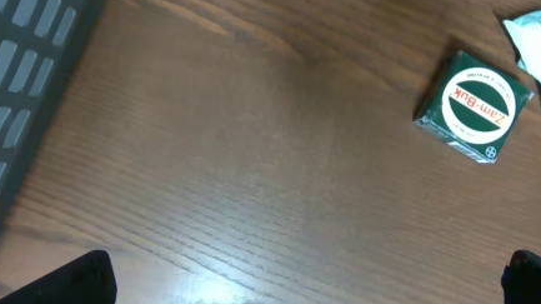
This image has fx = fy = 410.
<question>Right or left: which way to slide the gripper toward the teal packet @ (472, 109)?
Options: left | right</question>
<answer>right</answer>
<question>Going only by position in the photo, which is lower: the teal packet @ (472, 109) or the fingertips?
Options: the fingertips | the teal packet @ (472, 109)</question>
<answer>the fingertips</answer>
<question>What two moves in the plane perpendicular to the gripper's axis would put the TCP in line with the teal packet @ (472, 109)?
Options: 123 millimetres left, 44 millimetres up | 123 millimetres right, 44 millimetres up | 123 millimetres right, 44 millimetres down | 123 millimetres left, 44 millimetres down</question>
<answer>123 millimetres right, 44 millimetres down</answer>
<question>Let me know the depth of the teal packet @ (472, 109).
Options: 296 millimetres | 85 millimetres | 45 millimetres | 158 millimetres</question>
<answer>296 millimetres</answer>
